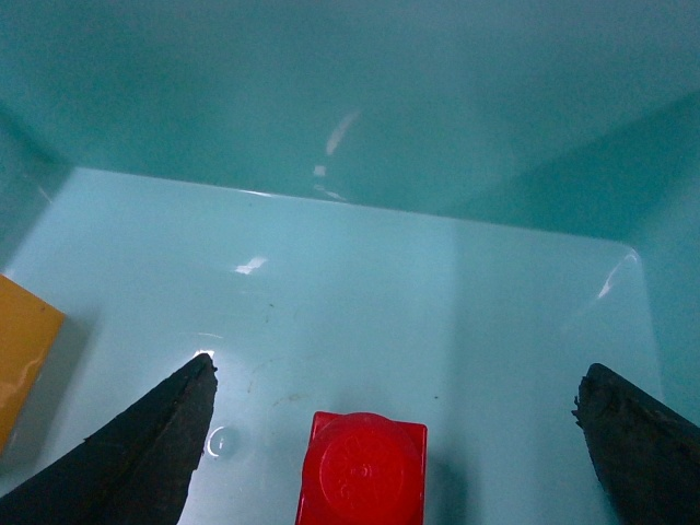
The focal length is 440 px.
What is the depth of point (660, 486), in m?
0.078
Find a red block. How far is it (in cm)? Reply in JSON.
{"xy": [361, 470], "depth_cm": 9.3}
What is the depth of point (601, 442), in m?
0.094
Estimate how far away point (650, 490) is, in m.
0.080
